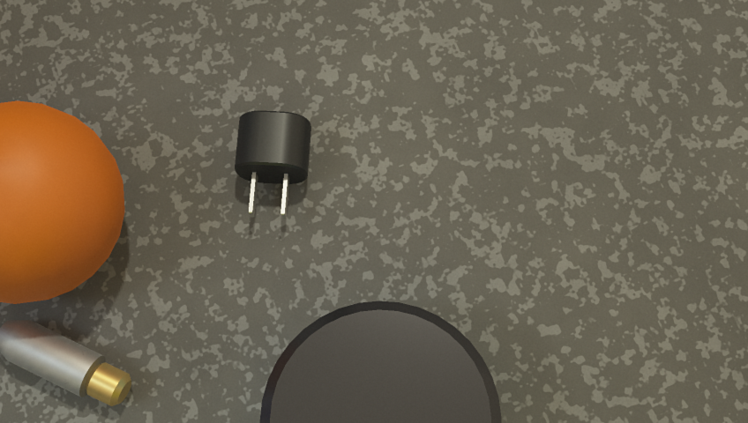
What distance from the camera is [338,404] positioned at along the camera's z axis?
1.096 feet

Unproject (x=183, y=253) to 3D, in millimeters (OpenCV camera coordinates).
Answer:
(-77, 17, 387)

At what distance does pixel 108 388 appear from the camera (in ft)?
1.169

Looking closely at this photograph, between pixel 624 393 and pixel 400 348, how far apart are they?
0.095 meters

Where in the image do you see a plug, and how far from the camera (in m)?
(63, 361), 0.357 m

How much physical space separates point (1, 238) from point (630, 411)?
0.781 feet

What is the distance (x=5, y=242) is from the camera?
0.324m

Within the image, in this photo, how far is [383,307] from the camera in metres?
0.345

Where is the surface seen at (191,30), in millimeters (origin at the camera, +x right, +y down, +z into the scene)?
(-79, -79, 415)

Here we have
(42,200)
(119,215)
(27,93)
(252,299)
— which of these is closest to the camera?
(42,200)

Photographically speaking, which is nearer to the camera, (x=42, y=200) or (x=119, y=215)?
(x=42, y=200)

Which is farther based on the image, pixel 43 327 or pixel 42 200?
pixel 43 327

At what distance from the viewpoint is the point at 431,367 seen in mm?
338

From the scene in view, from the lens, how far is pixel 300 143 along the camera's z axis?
377 millimetres

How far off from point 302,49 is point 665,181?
0.162 meters

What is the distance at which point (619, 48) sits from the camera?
1.345 ft

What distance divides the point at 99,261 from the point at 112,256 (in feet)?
0.109

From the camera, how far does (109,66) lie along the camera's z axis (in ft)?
1.347
